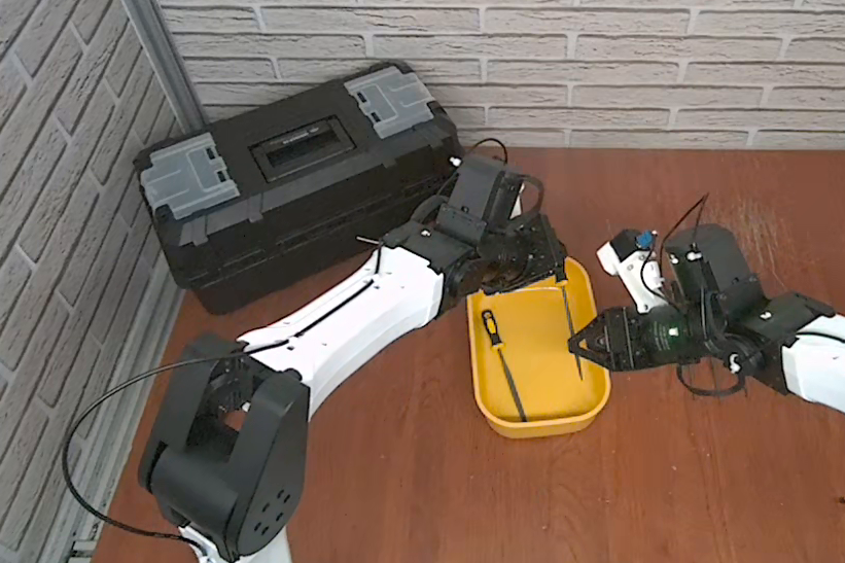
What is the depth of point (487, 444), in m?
0.919
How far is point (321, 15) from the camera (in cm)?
107.8
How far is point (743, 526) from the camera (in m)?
0.858
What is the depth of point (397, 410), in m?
0.946
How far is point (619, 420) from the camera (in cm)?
94.1
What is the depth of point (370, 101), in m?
1.049
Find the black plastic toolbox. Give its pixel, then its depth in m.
(240, 210), 0.929 m
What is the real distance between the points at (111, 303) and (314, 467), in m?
0.368
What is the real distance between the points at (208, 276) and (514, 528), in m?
0.485
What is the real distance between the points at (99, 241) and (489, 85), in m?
0.589
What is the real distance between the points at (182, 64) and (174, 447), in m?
0.805
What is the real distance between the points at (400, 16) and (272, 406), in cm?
73.9
